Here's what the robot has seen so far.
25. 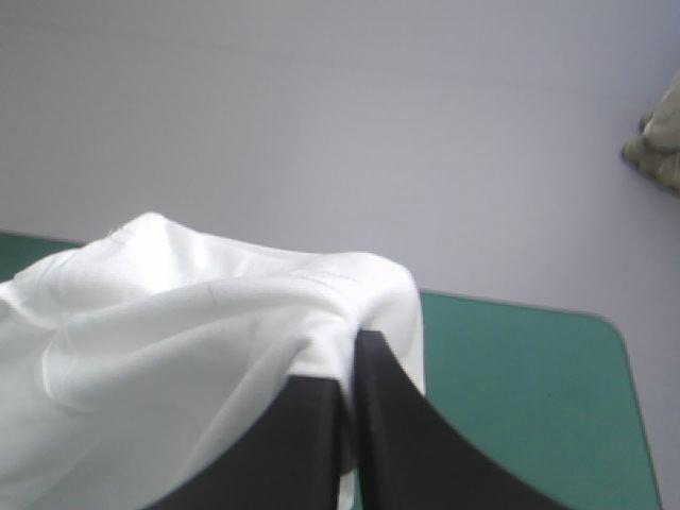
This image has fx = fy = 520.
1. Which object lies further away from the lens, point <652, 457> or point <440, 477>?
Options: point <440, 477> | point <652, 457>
point <652, 457>
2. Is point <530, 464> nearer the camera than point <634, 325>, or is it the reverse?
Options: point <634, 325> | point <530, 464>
point <530, 464>
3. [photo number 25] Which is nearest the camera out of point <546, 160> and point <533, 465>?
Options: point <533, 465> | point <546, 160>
point <533, 465>
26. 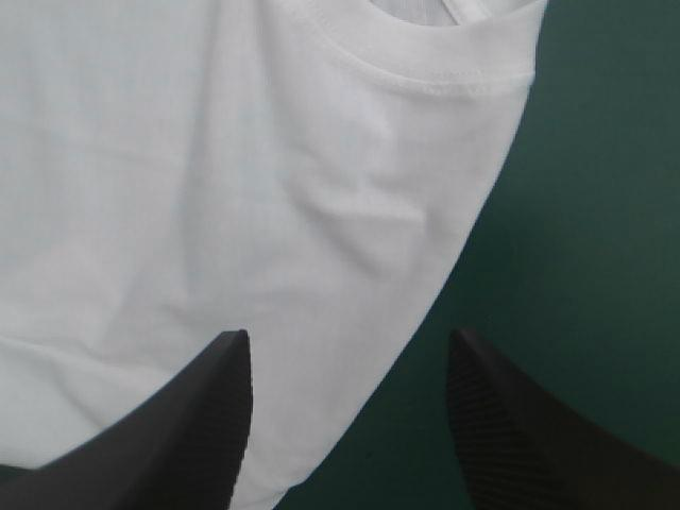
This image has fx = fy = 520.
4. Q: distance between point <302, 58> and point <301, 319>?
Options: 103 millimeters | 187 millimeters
103 millimeters
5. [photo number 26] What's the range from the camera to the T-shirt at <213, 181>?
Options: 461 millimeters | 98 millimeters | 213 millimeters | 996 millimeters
213 millimeters
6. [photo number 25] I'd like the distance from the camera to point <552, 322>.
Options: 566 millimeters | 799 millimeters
566 millimeters
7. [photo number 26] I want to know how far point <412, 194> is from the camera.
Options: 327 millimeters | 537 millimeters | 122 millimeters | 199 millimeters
199 millimeters
